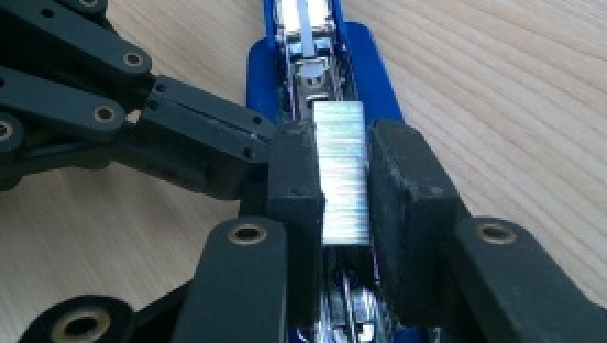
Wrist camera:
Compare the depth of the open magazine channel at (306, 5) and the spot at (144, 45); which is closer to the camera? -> The open magazine channel at (306, 5).
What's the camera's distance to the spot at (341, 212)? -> 3.7 inches.
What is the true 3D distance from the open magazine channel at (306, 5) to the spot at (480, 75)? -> 2.7 inches.
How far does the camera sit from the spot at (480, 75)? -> 6.7 inches.
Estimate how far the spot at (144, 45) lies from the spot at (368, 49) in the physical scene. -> 4.0 inches.
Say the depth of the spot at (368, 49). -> 6.7 inches.
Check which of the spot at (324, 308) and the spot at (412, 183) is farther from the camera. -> The spot at (324, 308).
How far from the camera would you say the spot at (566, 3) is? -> 7.2 inches.
